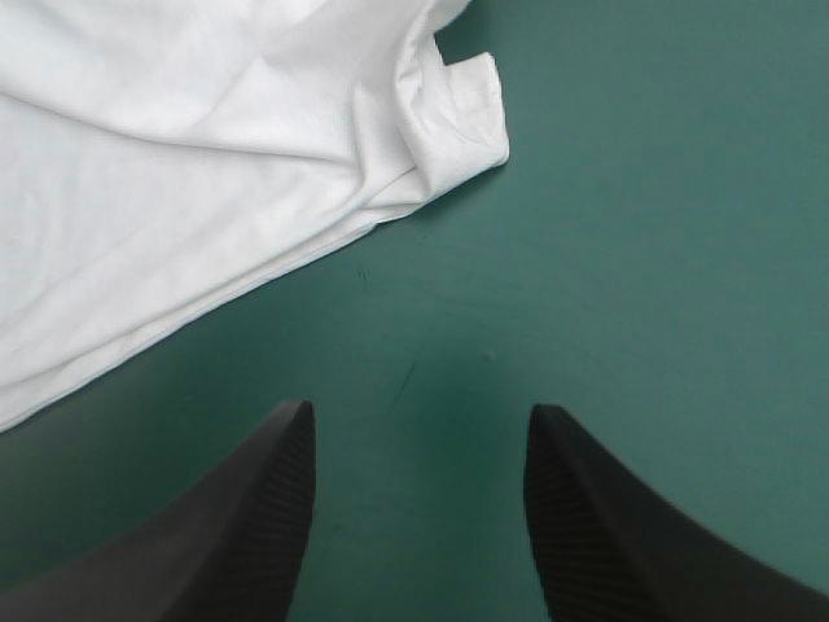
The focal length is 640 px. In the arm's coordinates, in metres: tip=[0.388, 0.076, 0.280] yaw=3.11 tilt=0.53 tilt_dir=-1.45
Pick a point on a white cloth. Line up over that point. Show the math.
White cloth: at (197, 148)
Going straight down, the gripper lands at: (447, 411)
Offset right in the picture ~ -0.135 m
Offset up in the picture ~ 0.135 m
Picture right, in the arm's axes = (cos(yaw), sin(yaw)) = (cos(3.11), sin(3.11)) = (-1.000, 0.032)
Picture up, in the arm's axes = (-sin(yaw), cos(yaw)) = (-0.032, -1.000)
Move = offset right * picture right + offset up * picture up = -0.135 * (-1.000, 0.032) + 0.135 * (-0.032, -1.000) = (0.131, -0.139) m
Goal = tip + move = (0.388, 0.076) + (0.131, -0.139) = (0.519, -0.063) m
Length of the move = sqrt(0.131**2 + (-0.139)**2) = 0.191 m
Already lined up (within 0.02 m)? 0.191 >= 0.02, so no
